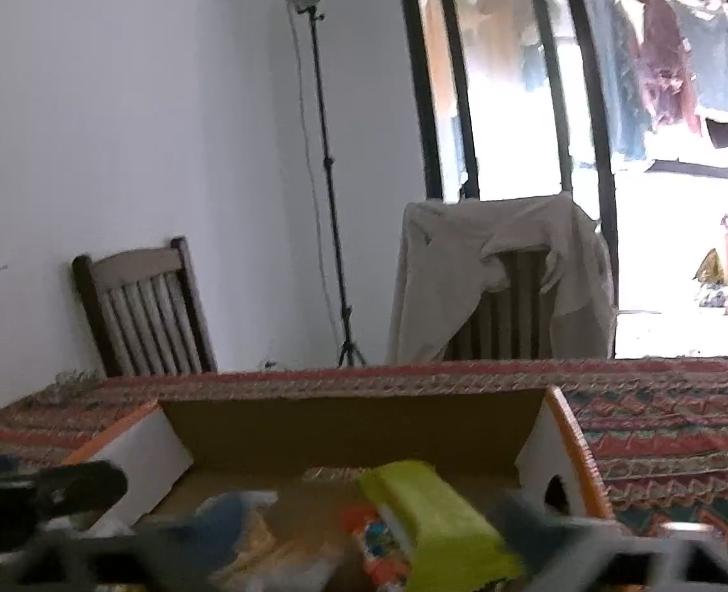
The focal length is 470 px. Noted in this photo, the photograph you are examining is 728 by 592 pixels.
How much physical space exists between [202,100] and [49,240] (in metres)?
0.783

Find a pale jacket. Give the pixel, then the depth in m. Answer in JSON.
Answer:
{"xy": [500, 271], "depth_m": 1.085}

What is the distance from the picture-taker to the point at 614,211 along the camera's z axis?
177.7cm

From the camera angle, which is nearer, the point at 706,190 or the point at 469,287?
the point at 469,287

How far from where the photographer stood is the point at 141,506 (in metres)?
0.308

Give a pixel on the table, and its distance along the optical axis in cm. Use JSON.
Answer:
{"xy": [720, 435], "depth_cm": 31.9}

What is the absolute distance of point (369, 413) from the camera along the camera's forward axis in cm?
33.8

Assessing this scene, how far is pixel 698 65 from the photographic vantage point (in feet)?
6.849

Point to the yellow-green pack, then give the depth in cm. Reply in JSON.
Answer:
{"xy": [437, 535], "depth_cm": 18.1}

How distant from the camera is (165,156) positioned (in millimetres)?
1179

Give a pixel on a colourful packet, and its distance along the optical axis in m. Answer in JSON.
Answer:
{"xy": [375, 541], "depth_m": 0.217}

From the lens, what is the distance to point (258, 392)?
0.577 metres

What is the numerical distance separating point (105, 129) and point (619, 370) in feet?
3.712

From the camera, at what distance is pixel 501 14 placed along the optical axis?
6.790ft

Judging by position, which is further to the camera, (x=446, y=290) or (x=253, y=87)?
(x=253, y=87)

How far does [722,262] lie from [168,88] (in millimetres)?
3874

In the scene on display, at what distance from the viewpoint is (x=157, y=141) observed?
1.141m

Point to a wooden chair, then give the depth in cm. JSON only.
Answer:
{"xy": [148, 315], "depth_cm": 101.5}

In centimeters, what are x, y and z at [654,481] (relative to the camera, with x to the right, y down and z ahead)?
(21.7, 12.8, 27.8)

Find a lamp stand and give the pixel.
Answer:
[330, 183]

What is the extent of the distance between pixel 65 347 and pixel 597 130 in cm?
200.3

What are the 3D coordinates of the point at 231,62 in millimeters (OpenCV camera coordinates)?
(-484, -890, 1545)

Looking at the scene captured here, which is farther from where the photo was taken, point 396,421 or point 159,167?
point 159,167
